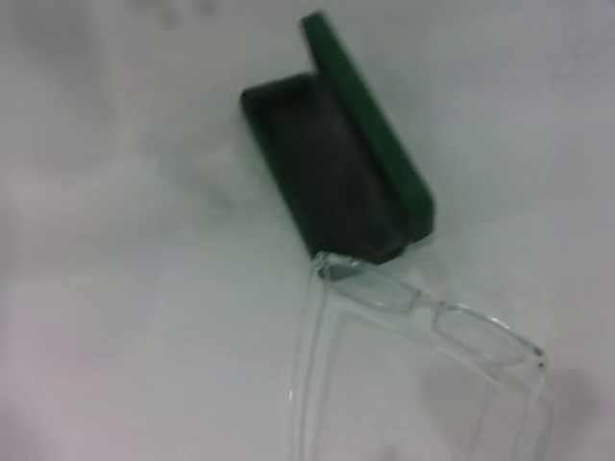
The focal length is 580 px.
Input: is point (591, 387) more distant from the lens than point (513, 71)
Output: No.
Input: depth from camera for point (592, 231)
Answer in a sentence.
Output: Point (592, 231) sits 44.8 cm from the camera.
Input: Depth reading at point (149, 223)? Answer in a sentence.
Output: As far as I can tell, point (149, 223) is 39.9 cm from the camera.
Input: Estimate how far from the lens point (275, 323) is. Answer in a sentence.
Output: From the viewpoint of this photo, point (275, 323) is 38.1 cm away.
